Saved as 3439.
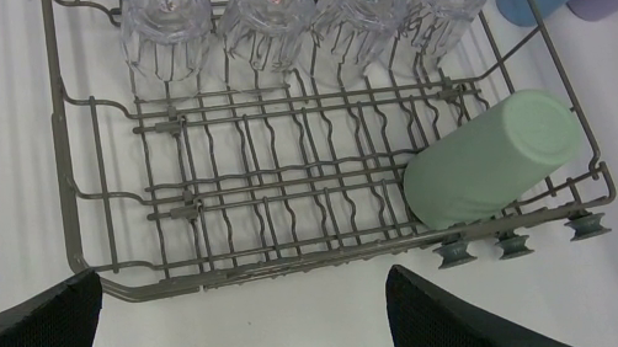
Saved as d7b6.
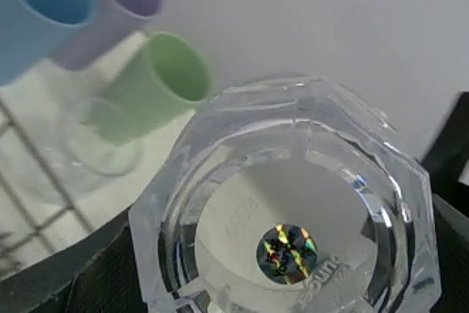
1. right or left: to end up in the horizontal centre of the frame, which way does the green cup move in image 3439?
left
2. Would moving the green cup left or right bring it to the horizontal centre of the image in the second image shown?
right
